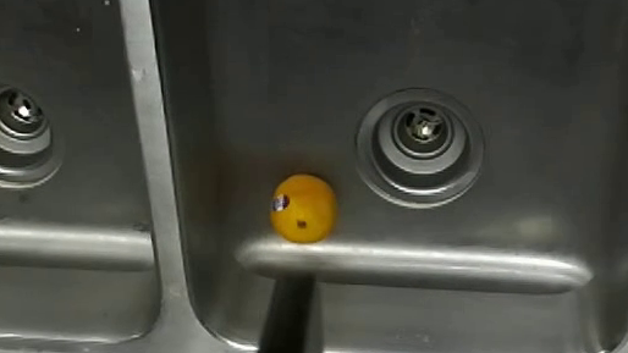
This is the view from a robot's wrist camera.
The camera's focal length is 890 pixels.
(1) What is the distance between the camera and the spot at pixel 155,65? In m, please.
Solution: I'd say 0.635 m.
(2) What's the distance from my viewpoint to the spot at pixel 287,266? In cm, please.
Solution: About 82.4 cm.
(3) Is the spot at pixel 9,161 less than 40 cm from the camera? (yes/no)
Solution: no
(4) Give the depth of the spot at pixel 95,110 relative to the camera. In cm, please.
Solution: Around 81.1 cm.
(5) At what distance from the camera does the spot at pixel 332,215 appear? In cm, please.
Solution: It's 77.6 cm away.
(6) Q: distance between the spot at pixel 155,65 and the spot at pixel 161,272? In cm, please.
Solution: Roughly 18.1 cm.
